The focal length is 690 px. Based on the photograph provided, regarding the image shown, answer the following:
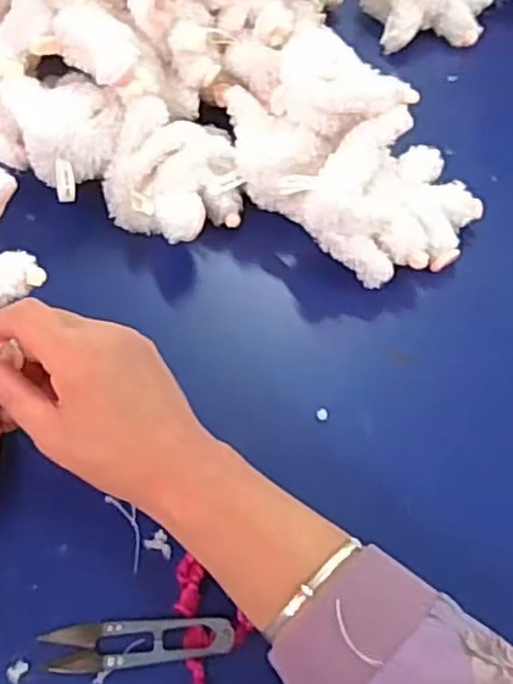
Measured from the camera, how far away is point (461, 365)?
50.4 centimetres

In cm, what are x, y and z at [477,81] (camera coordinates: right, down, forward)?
(18.8, -23.5, 65.1)

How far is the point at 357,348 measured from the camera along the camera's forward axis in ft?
1.63

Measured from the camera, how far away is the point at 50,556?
396mm

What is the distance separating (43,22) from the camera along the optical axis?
0.52 m

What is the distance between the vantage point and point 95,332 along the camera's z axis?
0.35 meters

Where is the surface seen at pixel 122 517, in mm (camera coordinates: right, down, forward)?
(-83, 104, 416)

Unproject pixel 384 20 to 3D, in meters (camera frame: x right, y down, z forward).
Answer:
(0.115, -0.309, 0.677)

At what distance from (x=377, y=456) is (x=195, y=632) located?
154 mm

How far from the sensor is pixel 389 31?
65.9cm

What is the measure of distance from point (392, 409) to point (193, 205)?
19.4 centimetres

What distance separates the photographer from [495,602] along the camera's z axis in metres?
0.42

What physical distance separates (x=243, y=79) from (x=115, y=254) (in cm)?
18.5

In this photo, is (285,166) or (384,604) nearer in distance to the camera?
(384,604)

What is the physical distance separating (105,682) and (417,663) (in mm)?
159

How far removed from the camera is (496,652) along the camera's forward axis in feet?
1.14

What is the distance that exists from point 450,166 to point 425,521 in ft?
0.96

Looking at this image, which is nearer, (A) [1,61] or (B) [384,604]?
(B) [384,604]

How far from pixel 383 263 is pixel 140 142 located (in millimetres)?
198

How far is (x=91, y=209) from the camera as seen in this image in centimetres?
52.4
